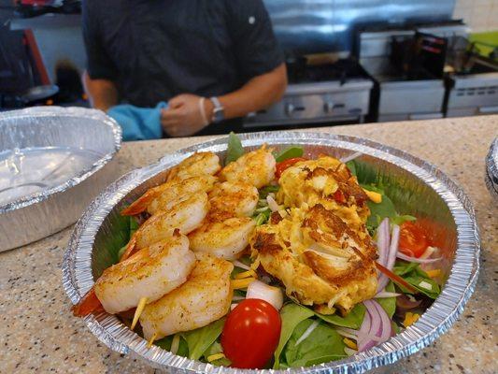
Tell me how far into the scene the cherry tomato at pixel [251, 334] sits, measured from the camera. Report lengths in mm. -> 322 millimetres.
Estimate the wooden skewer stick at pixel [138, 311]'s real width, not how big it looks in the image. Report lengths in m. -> 0.003 metres.
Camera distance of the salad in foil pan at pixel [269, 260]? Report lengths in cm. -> 34.3 centimetres.
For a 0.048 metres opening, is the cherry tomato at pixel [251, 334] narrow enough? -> Yes.
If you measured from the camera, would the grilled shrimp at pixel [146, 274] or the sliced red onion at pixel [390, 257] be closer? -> The grilled shrimp.
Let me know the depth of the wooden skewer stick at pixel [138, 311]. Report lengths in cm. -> 32.0 centimetres.
